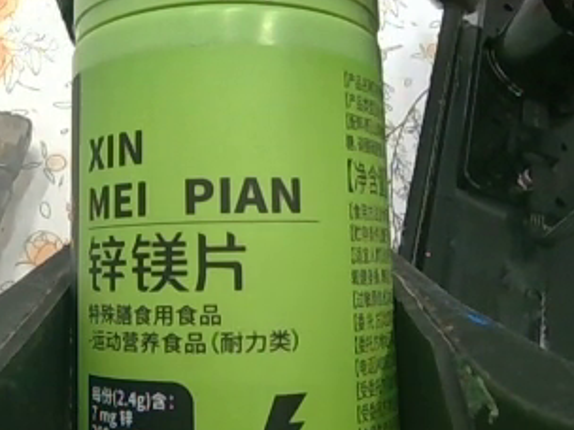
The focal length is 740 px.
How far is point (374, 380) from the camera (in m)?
0.100
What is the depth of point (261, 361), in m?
0.091
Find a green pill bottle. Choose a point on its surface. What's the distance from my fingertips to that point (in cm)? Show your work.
Where the fingertips would meet: at (235, 256), depth: about 14.9 cm
Green pill bottle: at (238, 429), depth: about 9.0 cm
Ahead = object depth - fingertip depth = 9.0 - 14.9 = -5.9 cm
Right of the fingertips: about 0.1 cm
Down from the fingertips: about 1.4 cm
Straight-line distance = sqrt(ahead^2 + right^2 + down^2) = sqrt((-5.9)^2 + 0.1^2 + 1.4^2) = 6.1 cm
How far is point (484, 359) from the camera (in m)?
0.085
